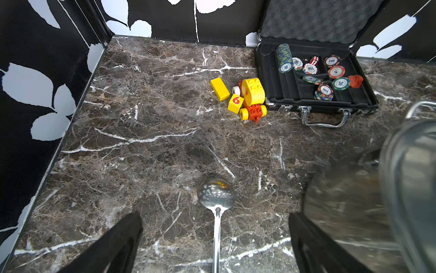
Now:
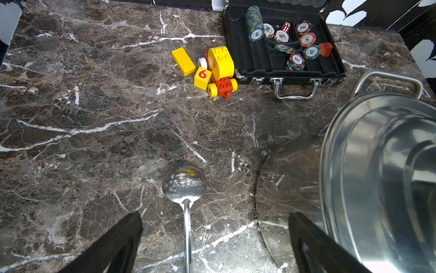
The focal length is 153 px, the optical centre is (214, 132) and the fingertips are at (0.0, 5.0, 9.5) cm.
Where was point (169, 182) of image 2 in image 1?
[202, 191]
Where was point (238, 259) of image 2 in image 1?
out of view
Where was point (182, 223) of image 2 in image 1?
[212, 230]
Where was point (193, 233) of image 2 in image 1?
[220, 242]
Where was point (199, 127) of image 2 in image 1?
[230, 145]
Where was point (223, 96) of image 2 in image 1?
[253, 119]
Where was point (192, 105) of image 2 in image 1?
[225, 126]
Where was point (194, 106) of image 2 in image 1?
[227, 126]
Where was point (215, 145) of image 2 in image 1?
[244, 163]
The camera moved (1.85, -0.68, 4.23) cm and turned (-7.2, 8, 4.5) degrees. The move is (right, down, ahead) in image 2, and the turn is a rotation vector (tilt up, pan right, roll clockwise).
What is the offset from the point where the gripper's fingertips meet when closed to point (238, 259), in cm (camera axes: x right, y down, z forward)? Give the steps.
Match in image 1: out of view, so can't triangulate
Estimated depth: about 25.2 cm
Right of the camera: about 4.0 cm
Down from the camera: about 19.5 cm
Offset = (right, down, depth) - fingertips = (4.0, 19.5, 25.2) - (0.0, 5.0, 9.5) = (4.0, 14.5, 15.7) cm
If I closed now, would that point be between the fingertips? no
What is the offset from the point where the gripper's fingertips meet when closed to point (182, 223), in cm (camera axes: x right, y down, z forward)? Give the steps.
Match in image 1: (212, 230)
Lens distortion: small
Corrected for the turn = (212, 230) rotated by (7.2, -8, -4.5) degrees = (198, 206)
Parallax in y = 206 - 223 = -17 px
Pixels from centre = 206 - 132 = 74 px
Depth = (focal length * move down - pixels from centre * move ahead) / parallax = (153 * (-0.68) - 74 * 4.23) / (-17) = (-104.04 - 313.02) / (-17) = -417.06 / (-17) = 24.5 cm
Right of the camera: about -5.0 cm
Down from the camera: about 13.6 cm
Offset = (right, down, depth) - fingertips = (-5.0, 13.6, 24.5) - (0.0, 5.0, 9.5) = (-5.0, 8.6, 15.0) cm
If I closed now, would that point be between the fingertips? no
